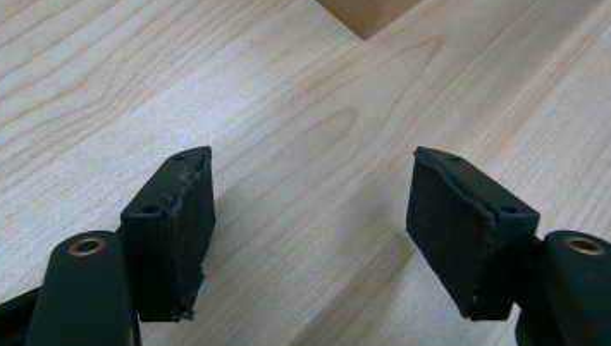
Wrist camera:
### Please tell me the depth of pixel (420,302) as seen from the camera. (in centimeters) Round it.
Close to 10 cm.

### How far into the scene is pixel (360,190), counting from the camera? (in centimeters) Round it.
12 cm.

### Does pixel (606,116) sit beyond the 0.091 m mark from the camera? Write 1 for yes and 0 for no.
1

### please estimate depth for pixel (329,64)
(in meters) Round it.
The camera is 0.13 m from pixel (329,64).

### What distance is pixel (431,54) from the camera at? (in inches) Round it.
Estimated at 6 in.

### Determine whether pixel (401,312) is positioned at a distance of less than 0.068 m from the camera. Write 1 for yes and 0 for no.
0

